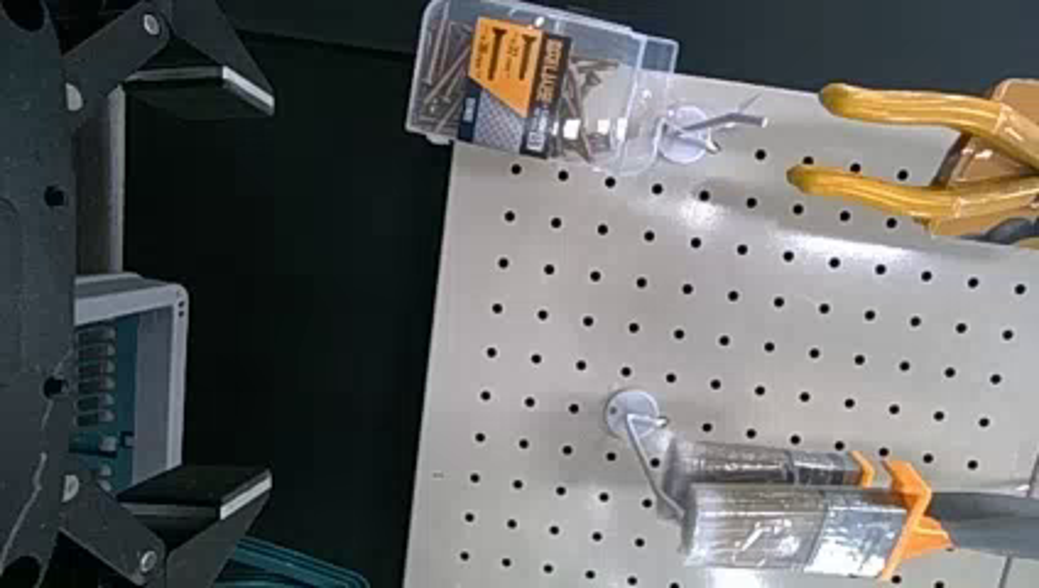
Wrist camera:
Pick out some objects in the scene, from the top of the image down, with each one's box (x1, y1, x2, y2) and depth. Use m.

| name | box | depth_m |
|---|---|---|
| white pegboard | [407, 78, 1039, 588] | 0.334 |
| yellow handled pliers | [787, 83, 1039, 223] | 0.215 |
| metal pegboard hook | [662, 96, 767, 164] | 0.318 |
| metal pegboard hook | [605, 390, 684, 519] | 0.340 |

